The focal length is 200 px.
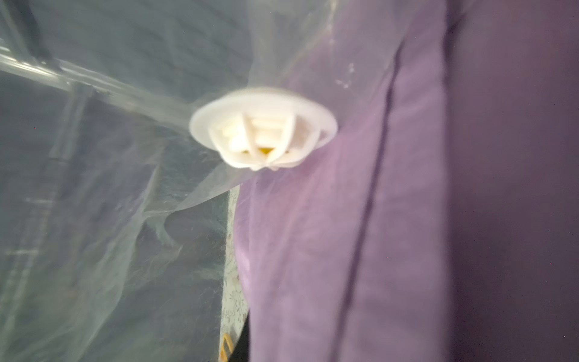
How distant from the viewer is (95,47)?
452 millimetres

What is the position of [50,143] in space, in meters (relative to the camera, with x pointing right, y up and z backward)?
(-0.509, 0.072, -0.444)

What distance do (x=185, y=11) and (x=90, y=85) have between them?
0.332 m

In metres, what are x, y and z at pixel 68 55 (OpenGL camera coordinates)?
(-0.496, 0.266, -0.469)

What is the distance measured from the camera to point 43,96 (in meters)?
0.462

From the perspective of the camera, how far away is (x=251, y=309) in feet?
0.528

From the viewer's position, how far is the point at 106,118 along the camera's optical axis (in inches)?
20.30

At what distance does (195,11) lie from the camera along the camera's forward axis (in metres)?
0.377

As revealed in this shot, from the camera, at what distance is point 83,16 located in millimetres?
390

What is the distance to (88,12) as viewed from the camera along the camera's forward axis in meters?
0.383

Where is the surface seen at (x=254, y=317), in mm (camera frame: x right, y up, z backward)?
(-21, -98, -154)

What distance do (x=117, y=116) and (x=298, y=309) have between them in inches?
25.23

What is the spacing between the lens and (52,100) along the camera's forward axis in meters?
0.467

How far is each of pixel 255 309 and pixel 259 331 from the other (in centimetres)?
10.6

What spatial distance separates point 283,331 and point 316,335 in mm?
49

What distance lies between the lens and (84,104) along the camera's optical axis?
493 millimetres
